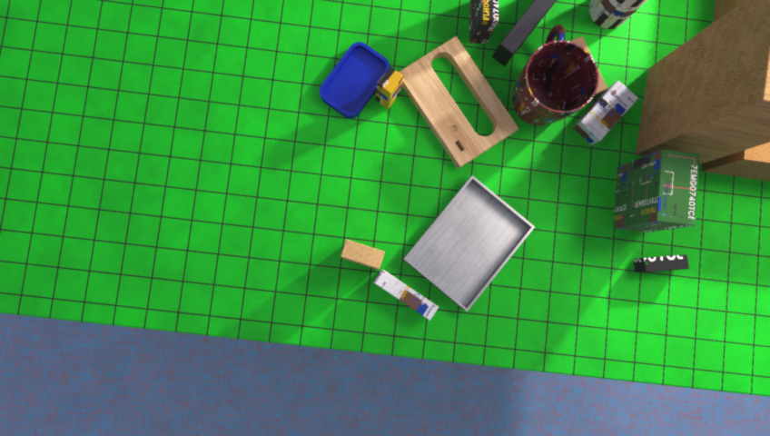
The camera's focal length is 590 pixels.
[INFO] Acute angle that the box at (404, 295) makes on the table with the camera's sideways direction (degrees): 34
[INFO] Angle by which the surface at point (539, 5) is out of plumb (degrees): 90
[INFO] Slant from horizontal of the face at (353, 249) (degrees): 0
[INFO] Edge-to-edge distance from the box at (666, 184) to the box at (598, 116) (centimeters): 4.4
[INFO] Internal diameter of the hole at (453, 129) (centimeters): 1.0
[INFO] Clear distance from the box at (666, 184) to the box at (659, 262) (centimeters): 3.2
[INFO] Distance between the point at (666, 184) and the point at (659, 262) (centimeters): 12.3
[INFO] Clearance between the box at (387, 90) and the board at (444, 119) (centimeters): 0.8
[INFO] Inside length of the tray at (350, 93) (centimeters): 8.2
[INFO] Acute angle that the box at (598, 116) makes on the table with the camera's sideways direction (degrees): 47
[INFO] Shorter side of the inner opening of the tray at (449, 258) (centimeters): 9.6
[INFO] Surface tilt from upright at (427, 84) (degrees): 90
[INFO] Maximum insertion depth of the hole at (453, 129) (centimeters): 0.4
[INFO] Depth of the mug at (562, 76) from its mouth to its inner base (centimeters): 8.5
